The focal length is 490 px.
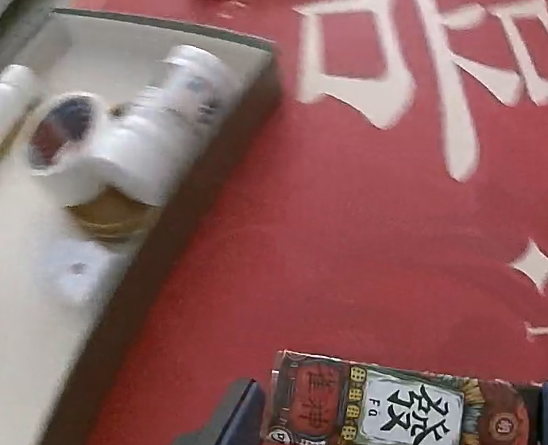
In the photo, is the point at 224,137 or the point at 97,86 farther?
the point at 97,86

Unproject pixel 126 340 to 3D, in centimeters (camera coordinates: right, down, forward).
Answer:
(-6.8, 5.0, 20.9)

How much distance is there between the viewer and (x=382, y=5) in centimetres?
30.3

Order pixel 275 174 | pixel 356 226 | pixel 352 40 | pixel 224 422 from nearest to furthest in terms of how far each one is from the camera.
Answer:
1. pixel 224 422
2. pixel 356 226
3. pixel 275 174
4. pixel 352 40

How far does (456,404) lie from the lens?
0.338 feet

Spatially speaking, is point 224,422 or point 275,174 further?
point 275,174

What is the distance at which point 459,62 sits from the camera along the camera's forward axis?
0.266 meters

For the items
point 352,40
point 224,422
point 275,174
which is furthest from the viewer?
point 352,40

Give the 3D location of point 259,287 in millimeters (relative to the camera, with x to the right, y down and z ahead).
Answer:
(-7, 29, 217)

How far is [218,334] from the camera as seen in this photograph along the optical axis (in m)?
0.210

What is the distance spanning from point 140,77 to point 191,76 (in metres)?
0.102

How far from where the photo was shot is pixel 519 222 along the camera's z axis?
8.24 inches

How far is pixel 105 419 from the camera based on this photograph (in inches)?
7.93

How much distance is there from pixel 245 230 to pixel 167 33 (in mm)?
142

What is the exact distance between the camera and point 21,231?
0.260 m

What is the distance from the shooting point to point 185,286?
0.225 metres

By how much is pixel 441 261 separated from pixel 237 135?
11.5 cm

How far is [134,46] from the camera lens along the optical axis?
308mm

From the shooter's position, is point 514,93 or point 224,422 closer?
point 224,422

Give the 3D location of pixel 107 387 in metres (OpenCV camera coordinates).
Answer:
(-0.078, 0.071, 0.204)

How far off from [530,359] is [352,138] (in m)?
0.140

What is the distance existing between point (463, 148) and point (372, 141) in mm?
47

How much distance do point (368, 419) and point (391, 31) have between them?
0.252 meters
